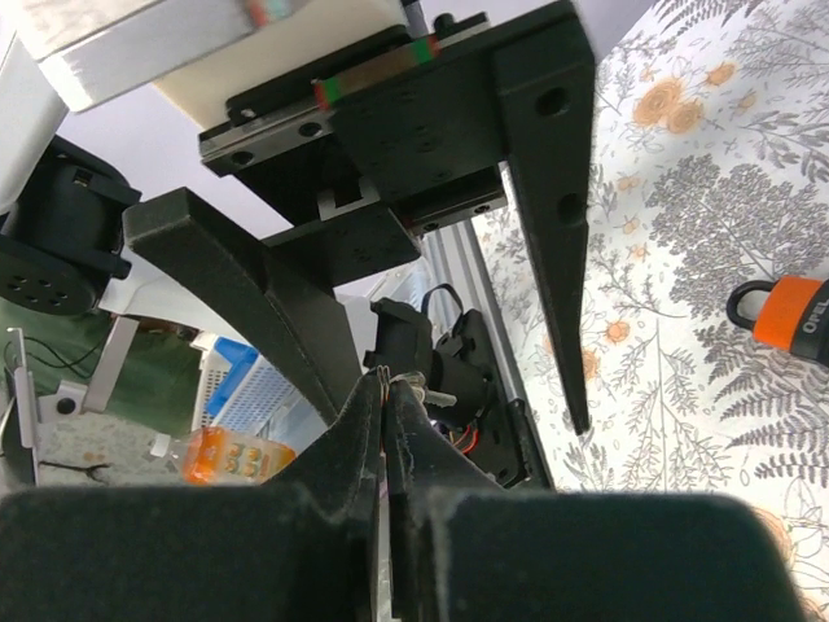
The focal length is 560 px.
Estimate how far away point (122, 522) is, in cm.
3.2
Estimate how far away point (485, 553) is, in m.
0.031
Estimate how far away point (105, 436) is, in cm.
214.7
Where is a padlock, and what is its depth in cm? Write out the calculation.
Pixel: (810, 320)
Opposite edges: (782, 348), (806, 279)
Span in pixels = sqrt((806 - 782)^2 + (348 - 279)^2) = 73 px
Physical span ≈ 4.2 cm
Distance from the camera = focal length * physical span / span in pixels = 560 * 4.2 / 73 = 32.2 cm
